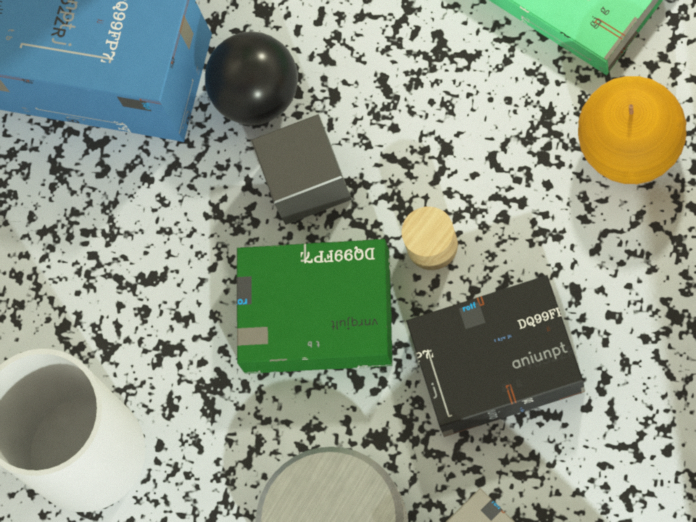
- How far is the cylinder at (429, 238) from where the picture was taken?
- approximately 1.31 m
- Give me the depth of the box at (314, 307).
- approximately 1.31 m
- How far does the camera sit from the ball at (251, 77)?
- approximately 1.33 m
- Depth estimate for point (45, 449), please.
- approximately 1.33 m
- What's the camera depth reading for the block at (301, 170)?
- approximately 1.32 m
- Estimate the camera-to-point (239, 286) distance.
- approximately 1.32 m
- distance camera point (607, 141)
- approximately 1.29 m
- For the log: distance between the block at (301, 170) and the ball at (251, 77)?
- approximately 0.06 m
